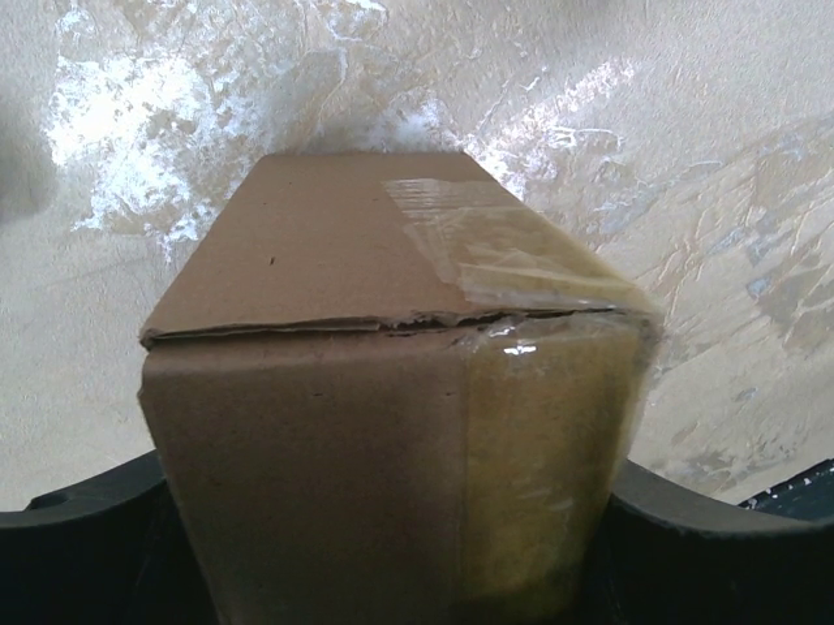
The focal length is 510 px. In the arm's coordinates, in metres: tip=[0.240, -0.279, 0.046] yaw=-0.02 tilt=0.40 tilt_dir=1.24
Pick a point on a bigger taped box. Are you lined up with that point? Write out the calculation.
Bigger taped box: at (395, 370)
Where the gripper would land: (388, 344)
Error right in the picture ≈ -0.007 m
Error up in the picture ≈ 0.056 m (measured parallel to the ground, though from here the point appears below the landing spot)
Picture right, in the arm's axes = (cos(yaw), sin(yaw)) = (cos(-0.02), sin(-0.02)) = (1.000, -0.020)
Picture up, in the arm's axes = (-sin(yaw), cos(yaw)) = (0.020, 1.000)
Move = error right × picture right + error up × picture up = -0.007 × (1.000, -0.020) + 0.056 × (0.020, 1.000) = (-0.006, 0.056) m
Target = tip + move = (0.240, -0.279) + (-0.006, 0.056) = (0.234, -0.223) m
Distance to move = √((-0.006)² + 0.056²) = 0.056 m
Lined up (within 0.02 m)? 0.056 ≥ 0.02, so no
